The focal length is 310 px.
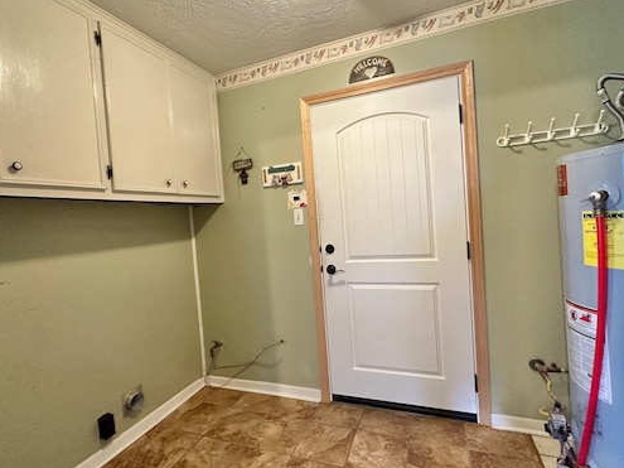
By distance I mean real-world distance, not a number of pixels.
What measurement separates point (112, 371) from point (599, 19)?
3.15m

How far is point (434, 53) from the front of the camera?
5.88 feet

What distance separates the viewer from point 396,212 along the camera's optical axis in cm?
193

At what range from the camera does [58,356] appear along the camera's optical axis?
1514 mm

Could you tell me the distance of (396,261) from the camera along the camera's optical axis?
1.96 metres

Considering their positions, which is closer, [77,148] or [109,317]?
[77,148]

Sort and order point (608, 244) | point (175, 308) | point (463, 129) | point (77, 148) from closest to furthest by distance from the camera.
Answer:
point (608, 244) < point (77, 148) < point (463, 129) < point (175, 308)

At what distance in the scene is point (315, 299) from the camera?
7.04 feet

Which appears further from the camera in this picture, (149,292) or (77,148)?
(149,292)

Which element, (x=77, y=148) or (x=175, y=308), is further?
(x=175, y=308)

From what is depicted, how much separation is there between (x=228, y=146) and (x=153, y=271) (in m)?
1.04

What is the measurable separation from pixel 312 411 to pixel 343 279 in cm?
89

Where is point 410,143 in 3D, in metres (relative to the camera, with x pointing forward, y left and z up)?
(1.87, -0.59, 0.55)

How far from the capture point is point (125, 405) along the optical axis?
1.83m

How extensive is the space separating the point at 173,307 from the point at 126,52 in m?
1.61

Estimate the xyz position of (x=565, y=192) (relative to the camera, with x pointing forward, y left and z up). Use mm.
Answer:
(1232, -984, 163)

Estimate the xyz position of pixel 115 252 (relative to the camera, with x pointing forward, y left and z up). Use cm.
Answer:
(183, 118, -11)

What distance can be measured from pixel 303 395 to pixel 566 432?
147 cm

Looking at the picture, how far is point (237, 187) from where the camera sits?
7.56ft

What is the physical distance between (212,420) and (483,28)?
9.29 feet

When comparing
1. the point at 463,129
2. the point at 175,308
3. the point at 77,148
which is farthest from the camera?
the point at 175,308

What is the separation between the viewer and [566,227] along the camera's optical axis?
48.8 inches

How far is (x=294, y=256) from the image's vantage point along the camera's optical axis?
2.19m
